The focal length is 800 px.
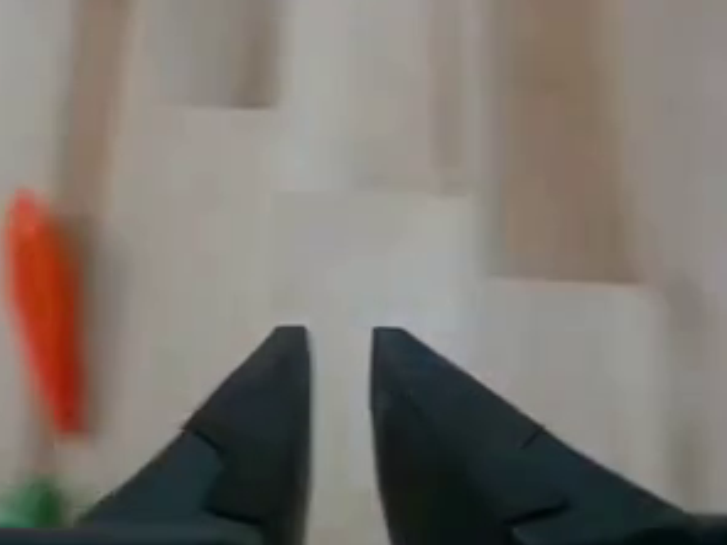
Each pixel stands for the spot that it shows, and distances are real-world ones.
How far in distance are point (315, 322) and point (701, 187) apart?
0.105m

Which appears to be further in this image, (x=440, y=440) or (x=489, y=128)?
(x=489, y=128)

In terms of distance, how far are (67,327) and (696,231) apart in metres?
0.155

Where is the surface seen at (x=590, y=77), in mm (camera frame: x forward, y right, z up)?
(220, 60, 53)

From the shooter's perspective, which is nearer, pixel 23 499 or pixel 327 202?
pixel 23 499

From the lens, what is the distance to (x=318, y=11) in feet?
0.718

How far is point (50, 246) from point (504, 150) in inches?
4.57

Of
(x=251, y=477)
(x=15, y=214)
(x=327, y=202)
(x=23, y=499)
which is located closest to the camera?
(x=251, y=477)

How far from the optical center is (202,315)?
0.187 metres

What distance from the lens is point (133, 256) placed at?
19.0cm

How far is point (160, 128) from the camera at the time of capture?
20.2 centimetres

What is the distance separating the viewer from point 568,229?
0.204m

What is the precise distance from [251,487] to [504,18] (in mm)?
190

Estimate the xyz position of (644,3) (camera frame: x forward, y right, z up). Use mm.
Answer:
(230, 79, 76)

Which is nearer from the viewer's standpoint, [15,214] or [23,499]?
[23,499]

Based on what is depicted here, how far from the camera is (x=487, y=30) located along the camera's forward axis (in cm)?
22.2

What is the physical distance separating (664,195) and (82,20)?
16.2cm

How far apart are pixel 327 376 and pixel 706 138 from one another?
4.66 inches

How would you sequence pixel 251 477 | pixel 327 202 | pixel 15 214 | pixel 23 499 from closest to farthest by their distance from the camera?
1. pixel 251 477
2. pixel 23 499
3. pixel 15 214
4. pixel 327 202

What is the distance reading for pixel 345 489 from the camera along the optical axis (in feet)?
0.581

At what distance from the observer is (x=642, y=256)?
204 millimetres

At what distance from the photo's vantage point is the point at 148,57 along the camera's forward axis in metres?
0.209

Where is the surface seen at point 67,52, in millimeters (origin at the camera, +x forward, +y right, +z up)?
(207, -81, 60)
